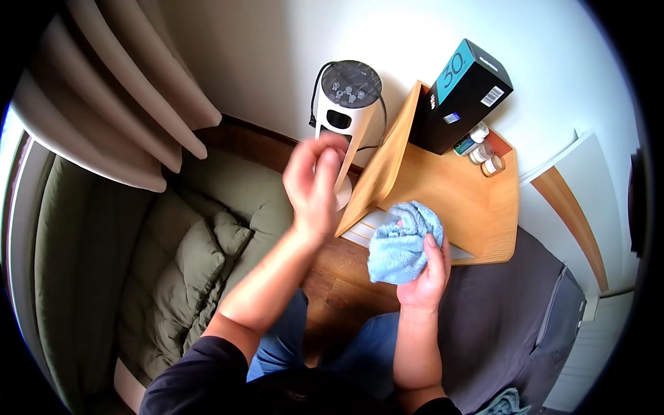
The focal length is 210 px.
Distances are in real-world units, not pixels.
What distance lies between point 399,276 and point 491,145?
42.7 cm

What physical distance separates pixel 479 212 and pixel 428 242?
0.908ft

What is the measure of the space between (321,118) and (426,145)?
0.244 meters

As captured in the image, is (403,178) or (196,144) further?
(196,144)

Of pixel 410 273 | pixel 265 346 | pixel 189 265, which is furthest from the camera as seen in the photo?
pixel 189 265

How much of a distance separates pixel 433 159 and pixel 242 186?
0.602m

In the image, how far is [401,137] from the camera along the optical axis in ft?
1.101

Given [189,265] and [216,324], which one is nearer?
[216,324]

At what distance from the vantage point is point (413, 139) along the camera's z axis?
0.424 meters

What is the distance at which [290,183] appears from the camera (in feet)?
0.827

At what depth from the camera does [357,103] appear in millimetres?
356

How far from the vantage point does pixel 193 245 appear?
59.5 centimetres

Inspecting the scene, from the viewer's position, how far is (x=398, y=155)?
1.044 feet

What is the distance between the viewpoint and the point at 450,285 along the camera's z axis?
46.0cm

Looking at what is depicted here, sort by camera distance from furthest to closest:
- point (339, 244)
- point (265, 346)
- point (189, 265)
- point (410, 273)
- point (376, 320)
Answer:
point (339, 244)
point (189, 265)
point (376, 320)
point (265, 346)
point (410, 273)

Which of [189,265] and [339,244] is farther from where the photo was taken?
[339,244]

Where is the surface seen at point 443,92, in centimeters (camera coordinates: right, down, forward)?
(21.5, -19.5, 29.4)

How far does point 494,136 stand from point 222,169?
35.07 inches

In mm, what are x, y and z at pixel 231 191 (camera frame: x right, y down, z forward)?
(-318, -42, 706)

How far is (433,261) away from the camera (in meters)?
0.245

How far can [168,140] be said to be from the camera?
534 millimetres

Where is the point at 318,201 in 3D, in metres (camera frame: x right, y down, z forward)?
(-0.004, -0.002, 0.242)

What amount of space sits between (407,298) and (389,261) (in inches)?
3.22
